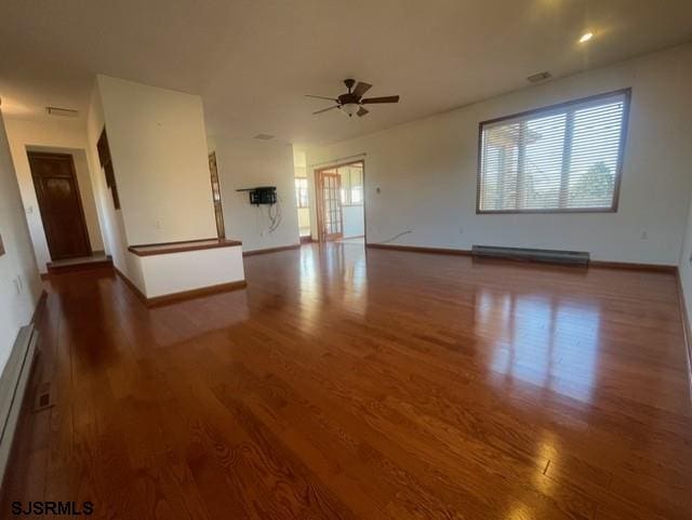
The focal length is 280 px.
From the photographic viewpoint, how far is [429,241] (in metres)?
5.94

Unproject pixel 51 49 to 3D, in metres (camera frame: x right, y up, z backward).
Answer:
(-2.86, 2.05, -2.75)

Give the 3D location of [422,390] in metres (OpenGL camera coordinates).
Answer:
(0.43, -0.73, -1.59)

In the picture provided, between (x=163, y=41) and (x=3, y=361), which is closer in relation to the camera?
(x=3, y=361)

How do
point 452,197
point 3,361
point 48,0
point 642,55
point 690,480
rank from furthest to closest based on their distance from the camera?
point 452,197 → point 642,55 → point 48,0 → point 3,361 → point 690,480

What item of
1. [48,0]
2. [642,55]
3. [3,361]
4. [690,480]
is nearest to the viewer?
[690,480]

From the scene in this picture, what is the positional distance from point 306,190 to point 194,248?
19.9ft

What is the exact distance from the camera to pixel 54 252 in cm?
575

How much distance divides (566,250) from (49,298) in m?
7.28

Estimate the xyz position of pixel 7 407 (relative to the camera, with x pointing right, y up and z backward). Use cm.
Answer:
(-166, -72, -139)

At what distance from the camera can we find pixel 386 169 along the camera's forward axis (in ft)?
21.0

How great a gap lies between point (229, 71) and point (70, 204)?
17.0 feet

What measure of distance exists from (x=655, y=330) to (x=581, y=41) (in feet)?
10.1

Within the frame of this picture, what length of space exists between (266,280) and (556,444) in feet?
12.1

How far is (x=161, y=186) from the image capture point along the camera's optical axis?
145 inches

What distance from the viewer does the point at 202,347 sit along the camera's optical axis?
7.18ft

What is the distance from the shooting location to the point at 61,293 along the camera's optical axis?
153 inches

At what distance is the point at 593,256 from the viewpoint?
4.13 m

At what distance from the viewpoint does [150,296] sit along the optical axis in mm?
3217

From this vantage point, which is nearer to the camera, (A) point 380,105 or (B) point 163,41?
(B) point 163,41

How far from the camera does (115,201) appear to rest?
3.86 metres

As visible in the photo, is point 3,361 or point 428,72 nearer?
point 3,361

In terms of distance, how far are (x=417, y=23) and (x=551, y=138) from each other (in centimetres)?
291
